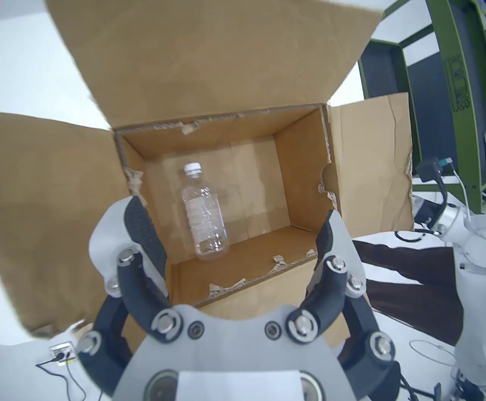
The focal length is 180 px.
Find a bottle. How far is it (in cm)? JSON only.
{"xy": [203, 210], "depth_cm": 33.2}
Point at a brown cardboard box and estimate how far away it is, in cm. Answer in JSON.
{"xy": [190, 67], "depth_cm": 16.0}
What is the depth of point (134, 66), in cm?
14.3
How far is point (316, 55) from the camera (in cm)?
19.3
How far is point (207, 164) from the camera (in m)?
0.386
